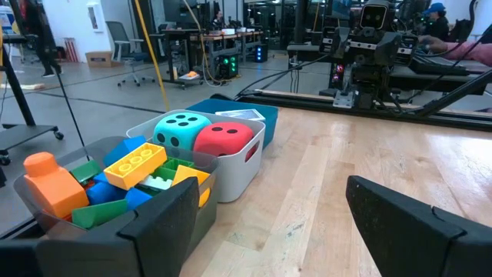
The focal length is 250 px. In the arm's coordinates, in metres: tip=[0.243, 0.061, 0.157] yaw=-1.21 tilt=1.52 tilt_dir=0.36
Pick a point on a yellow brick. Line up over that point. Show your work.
Yellow brick: pixel (137, 165)
Going straight down, the gripper lands: below the image
Offset right in the image ≈ -0.137 m
Offset up in the image ≈ 0.158 m
Image right, in the arm's axes = (cos(yaw), sin(yaw)) = (cos(-1.21), sin(-1.21)) = (0.353, -0.936)
Image up, in the arm's axes = (-sin(yaw), cos(yaw)) = (0.936, 0.353)
Move = offset right × image right + offset up × image up = -0.137 × (0.353, -0.936) + 0.158 × (0.936, 0.353) = (0.100, 0.184) m
New position = tip + move = (0.243, 0.061) + (0.100, 0.184) = (0.343, 0.245) m
Distance to move = √(0.100² + 0.184²) = 0.209 m
Lined up before the move (within 0.02 m)? 0.209 ≥ 0.02, so no
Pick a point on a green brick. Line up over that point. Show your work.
Green brick: pixel (89, 216)
Going straight down, the gripper lands: below the image
Offset right in the image ≈ -0.159 m
Offset up in the image ≈ 0.093 m
Image right, in the arm's axes = (cos(yaw), sin(yaw)) = (cos(-1.21), sin(-1.21)) = (0.353, -0.936)
Image up, in the arm's axes = (-sin(yaw), cos(yaw)) = (0.936, 0.353)
Move = offset right × image right + offset up × image up = -0.159 × (0.353, -0.936) + 0.093 × (0.936, 0.353) = (0.031, 0.182) m
New position = tip + move = (0.243, 0.061) + (0.031, 0.182) = (0.274, 0.243) m
Distance to move = √(0.031² + 0.182²) = 0.185 m
Lined up before the move (within 0.02 m)? 0.185 ≥ 0.02, so no
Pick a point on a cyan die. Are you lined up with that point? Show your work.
Cyan die: pixel (178, 128)
Going straight down, the gripper lands: below the image
Offset right in the image ≈ -0.121 m
Offset up in the image ≈ 0.282 m
Image right, in the arm's axes = (cos(yaw), sin(yaw)) = (cos(-1.21), sin(-1.21)) = (0.353, -0.936)
Image up, in the arm's axes = (-sin(yaw), cos(yaw)) = (0.936, 0.353)
Move = offset right × image right + offset up × image up = -0.121 × (0.353, -0.936) + 0.282 × (0.936, 0.353) = (0.221, 0.213) m
New position = tip + move = (0.243, 0.061) + (0.221, 0.213) = (0.464, 0.274) m
Distance to move = √(0.221² + 0.213²) = 0.307 m
Lined up (within 0.02 m)? 0.307 ≥ 0.02, so no
